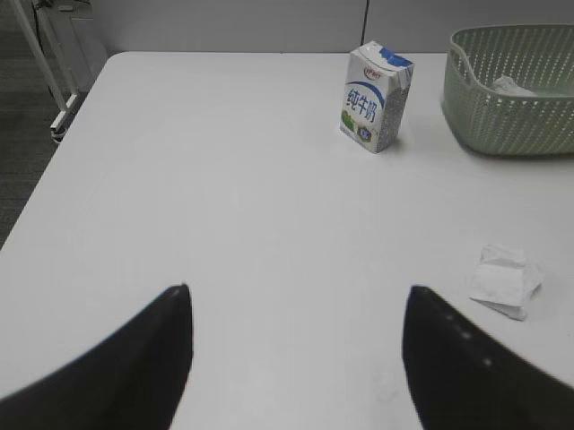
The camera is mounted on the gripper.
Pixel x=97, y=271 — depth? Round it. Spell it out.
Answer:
sixteen inches
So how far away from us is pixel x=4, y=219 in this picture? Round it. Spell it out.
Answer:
fifty-two inches
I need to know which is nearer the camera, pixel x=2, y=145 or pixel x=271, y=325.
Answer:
pixel x=271, y=325
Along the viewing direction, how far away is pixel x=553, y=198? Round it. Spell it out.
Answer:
nineteen inches
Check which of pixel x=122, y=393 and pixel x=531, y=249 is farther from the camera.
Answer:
pixel x=531, y=249
